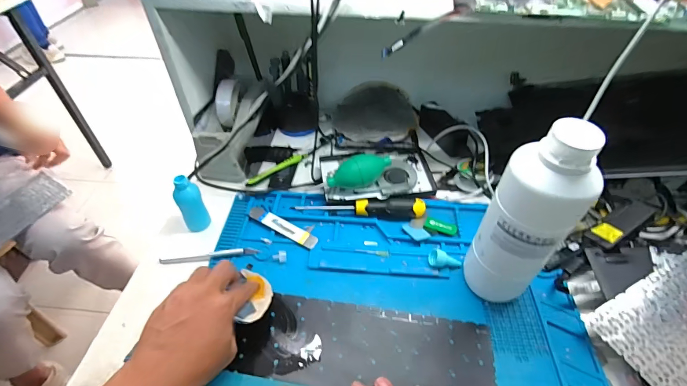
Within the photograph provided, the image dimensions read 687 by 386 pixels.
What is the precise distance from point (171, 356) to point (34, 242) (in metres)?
0.673

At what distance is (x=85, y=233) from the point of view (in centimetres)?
77.1

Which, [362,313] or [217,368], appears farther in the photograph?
[362,313]

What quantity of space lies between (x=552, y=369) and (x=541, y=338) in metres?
0.035

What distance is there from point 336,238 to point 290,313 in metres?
0.125

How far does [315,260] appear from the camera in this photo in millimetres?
478

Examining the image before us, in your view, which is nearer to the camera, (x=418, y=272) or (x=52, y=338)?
(x=418, y=272)

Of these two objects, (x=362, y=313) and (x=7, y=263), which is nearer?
(x=362, y=313)

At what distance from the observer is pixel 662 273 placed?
1.397ft

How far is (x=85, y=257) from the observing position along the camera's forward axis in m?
0.799

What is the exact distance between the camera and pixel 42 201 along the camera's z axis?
785 mm

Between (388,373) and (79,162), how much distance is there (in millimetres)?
1801

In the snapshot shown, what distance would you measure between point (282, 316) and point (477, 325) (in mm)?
239

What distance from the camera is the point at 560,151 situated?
0.297 metres

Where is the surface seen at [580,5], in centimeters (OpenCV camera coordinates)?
(26.3, -20.9, 38.9)

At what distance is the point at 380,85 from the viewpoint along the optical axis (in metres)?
0.703

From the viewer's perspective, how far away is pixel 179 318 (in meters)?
0.338

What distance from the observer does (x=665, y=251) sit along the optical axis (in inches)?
17.55

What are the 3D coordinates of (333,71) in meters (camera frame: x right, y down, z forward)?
(-0.019, -0.237, 0.679)

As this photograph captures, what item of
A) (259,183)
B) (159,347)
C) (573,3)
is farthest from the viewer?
(259,183)

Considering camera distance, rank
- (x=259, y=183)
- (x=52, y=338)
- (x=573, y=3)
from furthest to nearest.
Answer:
(x=52, y=338), (x=259, y=183), (x=573, y=3)

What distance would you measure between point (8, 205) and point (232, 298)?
743 millimetres

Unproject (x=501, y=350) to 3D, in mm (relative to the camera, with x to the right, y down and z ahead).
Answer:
(184, 183, 406)
